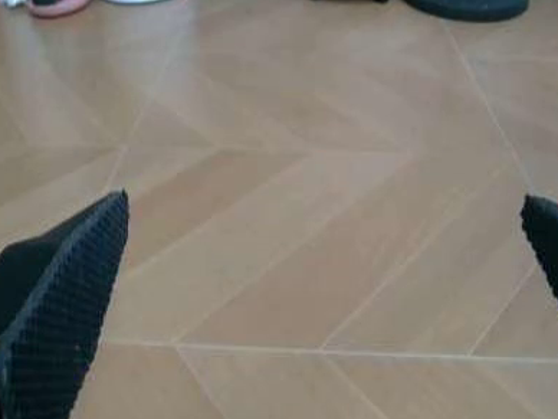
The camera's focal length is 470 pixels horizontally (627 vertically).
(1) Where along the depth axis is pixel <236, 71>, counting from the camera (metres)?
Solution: ~1.205 m
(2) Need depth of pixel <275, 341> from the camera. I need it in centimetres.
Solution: ~63.7 cm
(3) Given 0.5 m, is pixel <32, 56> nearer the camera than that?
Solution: Nope
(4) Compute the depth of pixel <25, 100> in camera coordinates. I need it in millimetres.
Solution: ~1112 mm
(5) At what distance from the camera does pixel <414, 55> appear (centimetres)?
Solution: ~125.1 cm
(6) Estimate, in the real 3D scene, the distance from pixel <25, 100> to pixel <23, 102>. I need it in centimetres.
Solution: ~1.0 cm
